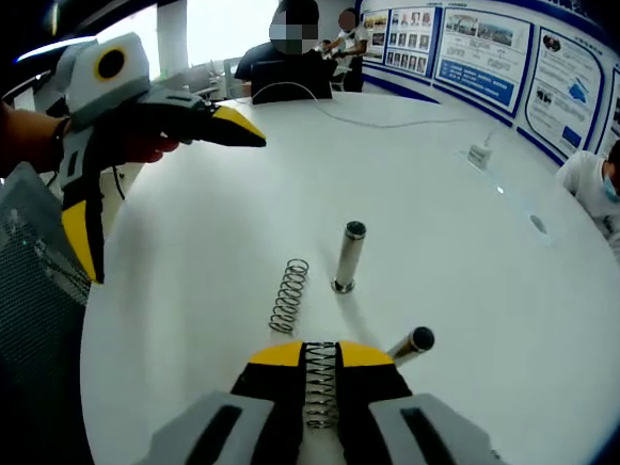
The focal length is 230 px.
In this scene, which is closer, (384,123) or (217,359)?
(217,359)

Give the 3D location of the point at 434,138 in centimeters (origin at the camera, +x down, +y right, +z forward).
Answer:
(-20.4, 26.4, 39.6)

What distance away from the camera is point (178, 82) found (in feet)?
9.240

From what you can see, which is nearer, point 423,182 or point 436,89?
point 423,182

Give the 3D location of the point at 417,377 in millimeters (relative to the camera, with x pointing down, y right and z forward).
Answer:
(93, 68, 110)

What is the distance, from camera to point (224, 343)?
126mm

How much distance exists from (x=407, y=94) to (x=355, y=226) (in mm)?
3491

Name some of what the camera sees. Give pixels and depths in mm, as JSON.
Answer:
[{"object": "spring", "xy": [318, 384], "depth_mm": 114}]

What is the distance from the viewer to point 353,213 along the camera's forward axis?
0.215 m

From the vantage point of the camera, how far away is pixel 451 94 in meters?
1.838

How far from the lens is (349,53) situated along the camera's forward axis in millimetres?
1665

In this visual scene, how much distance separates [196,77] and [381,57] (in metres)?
3.192

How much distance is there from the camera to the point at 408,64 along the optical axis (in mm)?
2308

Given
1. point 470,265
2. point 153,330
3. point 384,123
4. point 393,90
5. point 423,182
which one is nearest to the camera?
point 153,330

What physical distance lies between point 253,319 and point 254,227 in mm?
87

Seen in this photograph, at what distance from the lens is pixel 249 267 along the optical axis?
0.169 metres

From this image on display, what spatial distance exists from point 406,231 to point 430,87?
119.06 inches

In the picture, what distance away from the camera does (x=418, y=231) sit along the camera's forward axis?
0.200 meters
